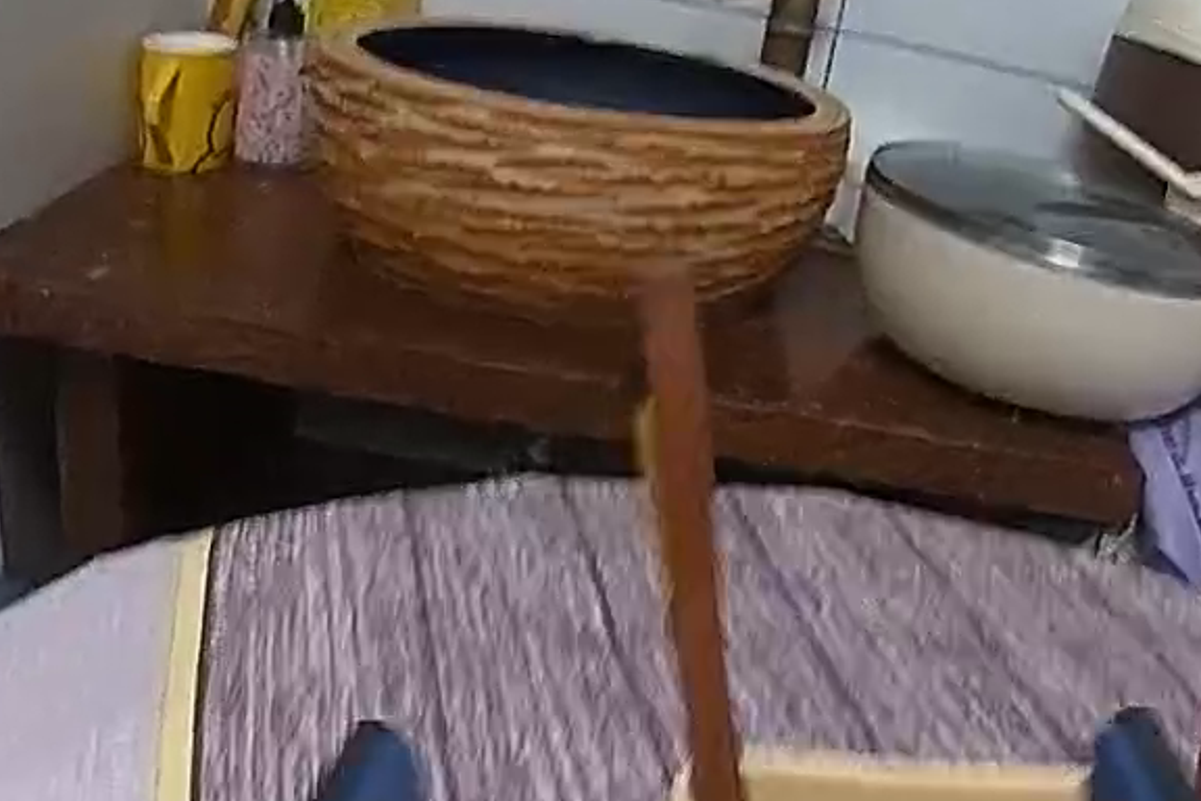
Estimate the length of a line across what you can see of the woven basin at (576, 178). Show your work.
Real size ≈ 34.6 cm
Opposite edges: (309, 127), (819, 223)
Size in pixels = √((819 − 309)² + (223 − 127)²) = 519 px
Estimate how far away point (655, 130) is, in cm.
73.9
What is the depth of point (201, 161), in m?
0.98
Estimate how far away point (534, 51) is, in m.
1.04
